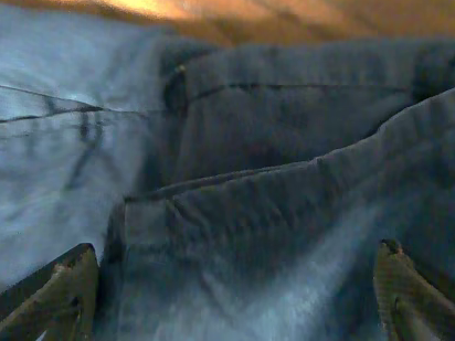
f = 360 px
The Euclidean distance from the gripper fingertips to the blue fabric at 232,163 is 1.8 inches.
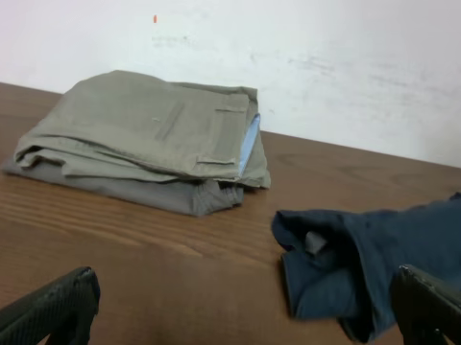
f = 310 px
The Euclidean distance from the gripper fingertips to the blue fabric at 254,128 is 16.2 inches.
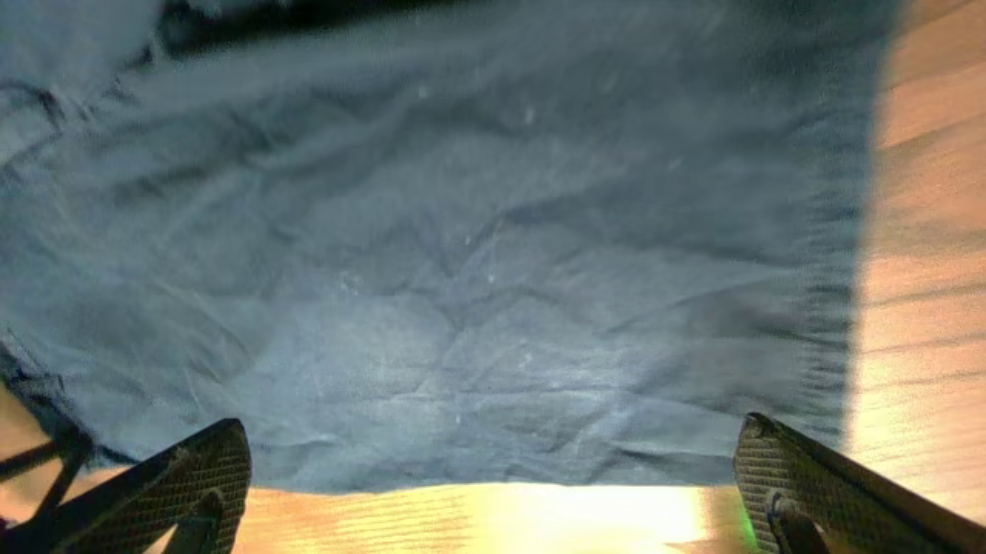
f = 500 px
The Euclidean distance from the gripper fingertips to the navy cloth at 442,236 is 4.6 inches.
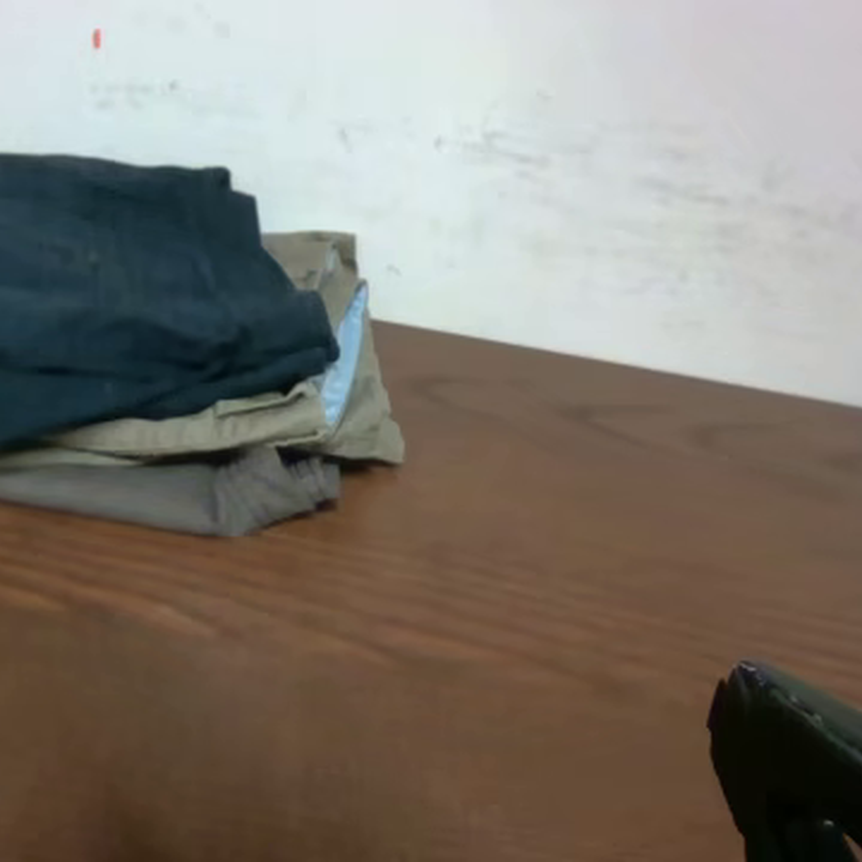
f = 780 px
The Euclidean distance from the gripper fingertips to the navy cloth at 49,295 is 13.2 inches.
